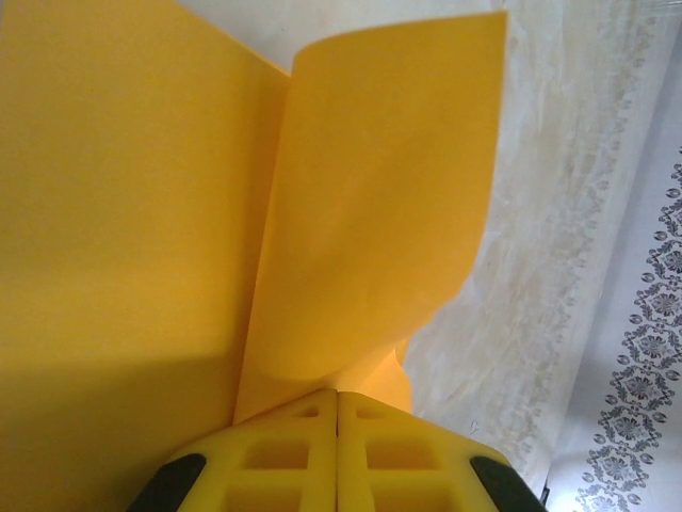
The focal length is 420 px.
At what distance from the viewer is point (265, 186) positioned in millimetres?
68

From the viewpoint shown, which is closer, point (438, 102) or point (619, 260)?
point (438, 102)

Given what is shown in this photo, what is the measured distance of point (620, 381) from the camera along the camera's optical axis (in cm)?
58.1

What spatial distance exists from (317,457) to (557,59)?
0.604 ft

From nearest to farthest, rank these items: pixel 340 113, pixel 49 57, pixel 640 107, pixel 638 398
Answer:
1. pixel 49 57
2. pixel 340 113
3. pixel 640 107
4. pixel 638 398

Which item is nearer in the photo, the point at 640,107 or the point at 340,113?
the point at 340,113

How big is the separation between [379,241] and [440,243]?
0.039 ft

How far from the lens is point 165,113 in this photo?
2.08 inches

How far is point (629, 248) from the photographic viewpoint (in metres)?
0.585

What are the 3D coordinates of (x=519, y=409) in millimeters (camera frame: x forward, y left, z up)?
(288, -128, -103)

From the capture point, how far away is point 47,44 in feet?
0.138

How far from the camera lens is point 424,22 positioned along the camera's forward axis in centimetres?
6.2

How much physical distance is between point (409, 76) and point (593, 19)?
0.646 ft

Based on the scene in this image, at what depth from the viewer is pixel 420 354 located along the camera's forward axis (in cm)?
13.3

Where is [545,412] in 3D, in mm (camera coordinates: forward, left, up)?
(395, -200, -145)

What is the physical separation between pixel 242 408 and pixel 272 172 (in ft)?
0.138

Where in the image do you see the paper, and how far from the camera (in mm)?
[373, 212], 71 mm

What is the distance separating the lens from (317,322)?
75 millimetres
